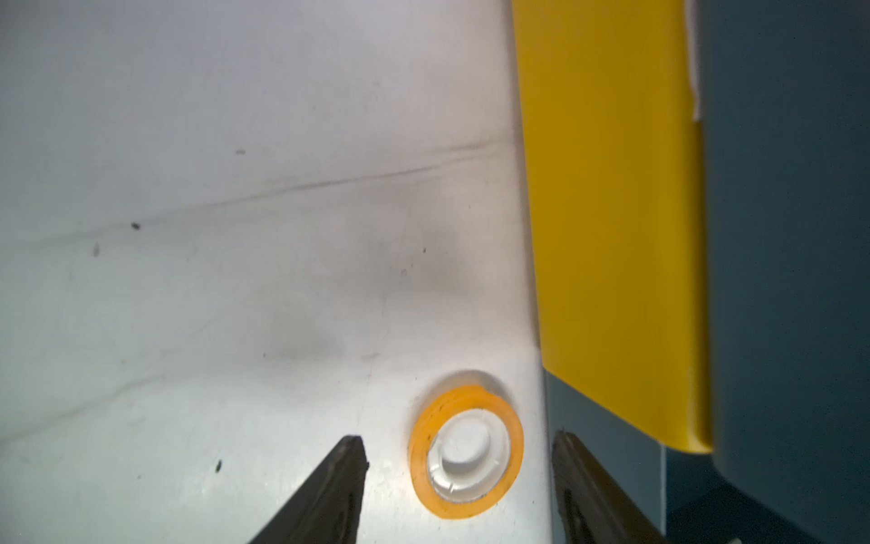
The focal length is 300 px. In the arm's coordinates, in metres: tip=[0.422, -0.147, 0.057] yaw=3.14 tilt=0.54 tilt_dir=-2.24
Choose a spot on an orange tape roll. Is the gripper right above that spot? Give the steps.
Orange tape roll: at (466, 435)
Where the gripper would land: (415, 392)
Error right in the image ≈ 0.025 m
Error up in the image ≈ -0.023 m
Image right, in the arm's axes = (cos(yaw), sin(yaw)) = (cos(3.14), sin(3.14)) = (-1.000, 0.002)
Image up, in the arm's axes = (-sin(yaw), cos(yaw)) = (-0.002, -1.000)
Move = error right × image right + error up × image up = 0.025 × (-1.000, 0.002) + (-0.023) × (-0.002, -1.000) = (-0.025, 0.023) m
Goal = tip + move = (0.422, -0.147) + (-0.025, 0.023) = (0.397, -0.124) m
Distance to move = √((-0.025)² + 0.023²) = 0.034 m
Lined up (within 0.02 m)? 0.034 ≥ 0.02, so no
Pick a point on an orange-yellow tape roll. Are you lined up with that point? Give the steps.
Orange-yellow tape roll: at (469, 397)
Where the gripper would land: (415, 392)
Error right in the image ≈ 0.024 m
Error up in the image ≈ -0.003 m
Image right, in the arm's axes = (cos(yaw), sin(yaw)) = (cos(3.14), sin(3.14)) = (-1.000, 0.002)
Image up, in the arm's axes = (-sin(yaw), cos(yaw)) = (-0.002, -1.000)
Move = error right × image right + error up × image up = 0.024 × (-1.000, 0.002) + (-0.003) × (-0.002, -1.000) = (-0.024, 0.003) m
Goal = tip + move = (0.422, -0.147) + (-0.024, 0.003) = (0.398, -0.144) m
Distance to move = √((-0.024)² + 0.003²) = 0.024 m
Lined up (within 0.02 m)? 0.024 ≥ 0.02, so no
